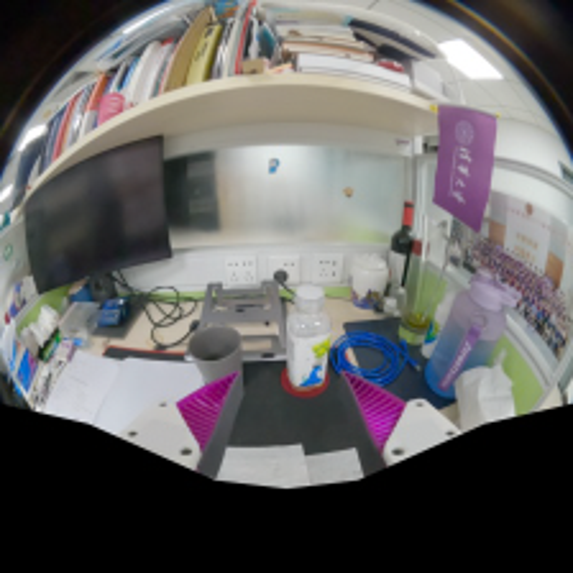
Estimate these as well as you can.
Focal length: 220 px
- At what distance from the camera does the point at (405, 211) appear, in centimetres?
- 48.1 cm
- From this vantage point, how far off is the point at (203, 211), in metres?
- 0.530 m
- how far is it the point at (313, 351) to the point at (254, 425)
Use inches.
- 6.0 in
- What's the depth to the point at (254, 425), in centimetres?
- 29.1 cm
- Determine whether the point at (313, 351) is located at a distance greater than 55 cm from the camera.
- No
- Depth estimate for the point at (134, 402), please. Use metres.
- 0.293 m
